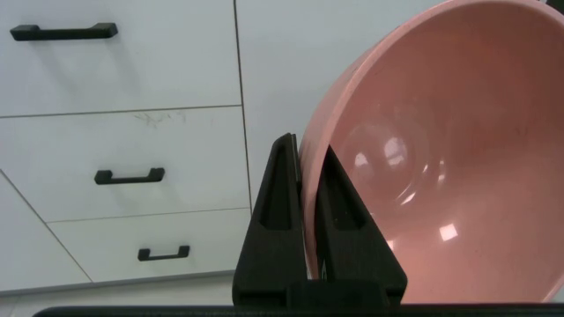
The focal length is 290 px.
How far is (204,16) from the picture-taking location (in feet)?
1.10

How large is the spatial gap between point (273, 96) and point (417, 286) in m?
0.31

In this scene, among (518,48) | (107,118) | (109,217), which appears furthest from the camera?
(109,217)

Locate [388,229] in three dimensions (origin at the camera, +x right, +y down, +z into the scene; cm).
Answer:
(6.4, 3.9, 17.7)

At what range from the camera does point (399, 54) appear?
13.7cm

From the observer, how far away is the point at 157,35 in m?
0.35

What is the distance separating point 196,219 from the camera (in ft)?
1.82

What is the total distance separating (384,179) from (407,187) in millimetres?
17

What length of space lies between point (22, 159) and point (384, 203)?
1.722 feet

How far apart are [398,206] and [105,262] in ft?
2.13

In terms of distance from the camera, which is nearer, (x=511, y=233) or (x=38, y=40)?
(x=511, y=233)

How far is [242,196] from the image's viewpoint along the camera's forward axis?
52.8 cm

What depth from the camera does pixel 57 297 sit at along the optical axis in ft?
2.40

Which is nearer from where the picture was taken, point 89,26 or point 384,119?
point 384,119

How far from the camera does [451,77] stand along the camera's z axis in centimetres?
15.0

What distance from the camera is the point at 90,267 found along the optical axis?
0.62 m

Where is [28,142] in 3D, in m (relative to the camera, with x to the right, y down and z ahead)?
(-0.366, -0.032, 0.423)

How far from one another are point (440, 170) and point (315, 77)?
257 mm

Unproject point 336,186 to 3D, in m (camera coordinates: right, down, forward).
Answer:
(0.018, 0.007, 0.100)

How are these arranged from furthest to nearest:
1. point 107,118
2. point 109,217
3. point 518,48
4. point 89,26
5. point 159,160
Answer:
point 109,217, point 159,160, point 107,118, point 89,26, point 518,48

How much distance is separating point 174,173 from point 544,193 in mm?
451

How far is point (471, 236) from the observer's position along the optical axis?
6.70 inches

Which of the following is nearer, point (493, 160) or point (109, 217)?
point (493, 160)
